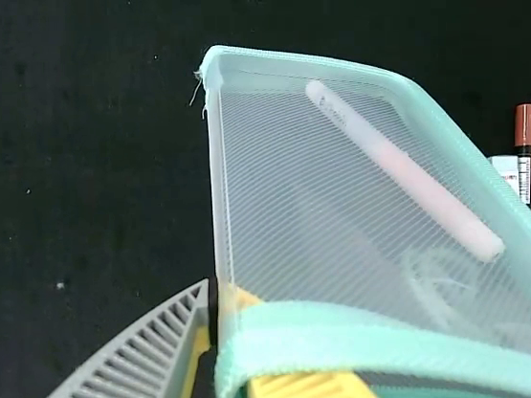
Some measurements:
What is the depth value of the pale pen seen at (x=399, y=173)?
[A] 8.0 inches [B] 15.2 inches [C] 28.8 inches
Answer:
A
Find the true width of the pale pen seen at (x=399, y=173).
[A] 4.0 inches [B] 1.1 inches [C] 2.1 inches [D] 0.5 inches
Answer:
D
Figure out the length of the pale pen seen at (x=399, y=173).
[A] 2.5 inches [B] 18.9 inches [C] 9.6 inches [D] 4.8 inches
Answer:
D
